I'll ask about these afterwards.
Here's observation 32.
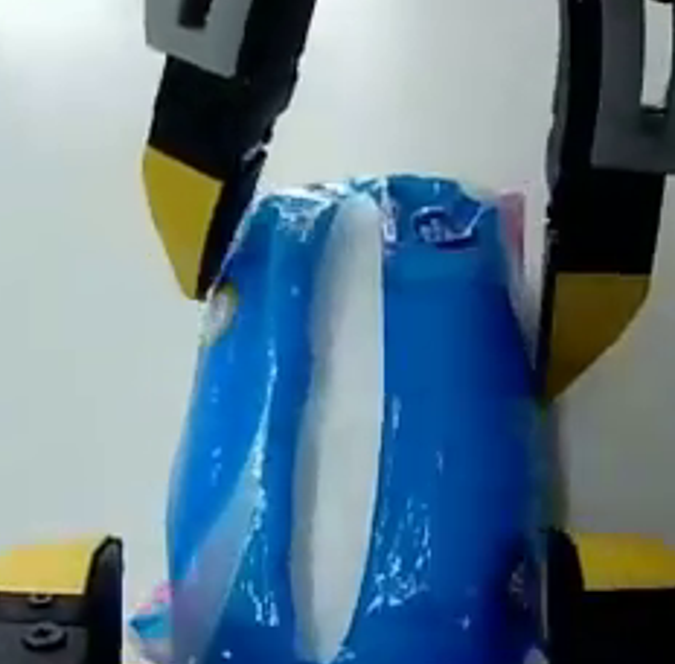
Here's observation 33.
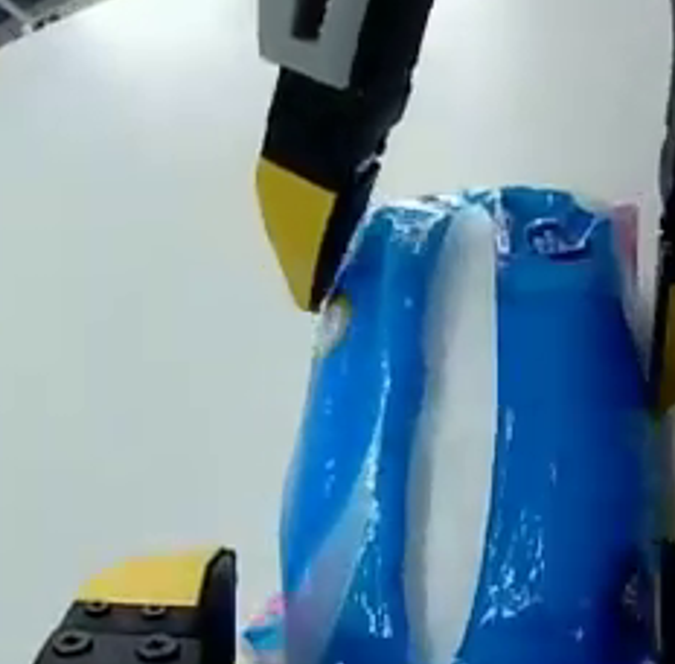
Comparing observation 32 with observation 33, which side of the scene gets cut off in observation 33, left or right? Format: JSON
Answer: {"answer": "right"}
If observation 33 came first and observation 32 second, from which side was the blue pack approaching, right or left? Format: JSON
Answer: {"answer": "right"}
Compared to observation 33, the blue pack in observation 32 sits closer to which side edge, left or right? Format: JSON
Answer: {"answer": "left"}
